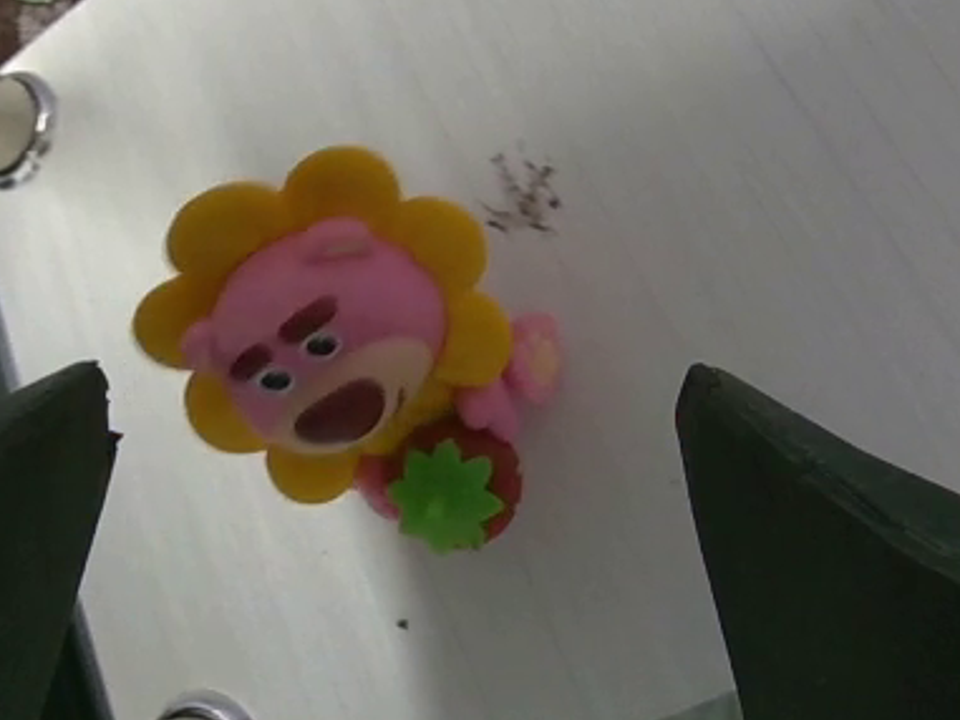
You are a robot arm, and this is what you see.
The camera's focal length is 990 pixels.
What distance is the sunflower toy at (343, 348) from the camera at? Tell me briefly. Looks like 14.1 centimeters.
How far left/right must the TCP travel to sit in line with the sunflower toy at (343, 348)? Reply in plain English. 0.6 centimeters left to line up with the sunflower toy at (343, 348).
